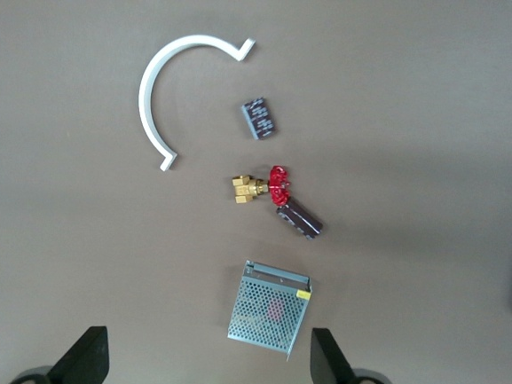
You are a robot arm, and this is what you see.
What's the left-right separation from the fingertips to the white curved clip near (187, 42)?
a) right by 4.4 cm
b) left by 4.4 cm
b) left by 4.4 cm
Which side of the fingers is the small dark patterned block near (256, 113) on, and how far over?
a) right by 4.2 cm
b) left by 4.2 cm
a) right by 4.2 cm
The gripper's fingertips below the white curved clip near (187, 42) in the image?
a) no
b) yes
b) yes
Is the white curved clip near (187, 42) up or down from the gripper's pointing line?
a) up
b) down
a) up
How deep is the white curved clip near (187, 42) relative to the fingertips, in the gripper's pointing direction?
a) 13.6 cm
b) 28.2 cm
b) 28.2 cm
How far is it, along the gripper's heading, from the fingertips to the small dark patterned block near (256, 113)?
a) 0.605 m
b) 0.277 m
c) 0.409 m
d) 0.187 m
b) 0.277 m
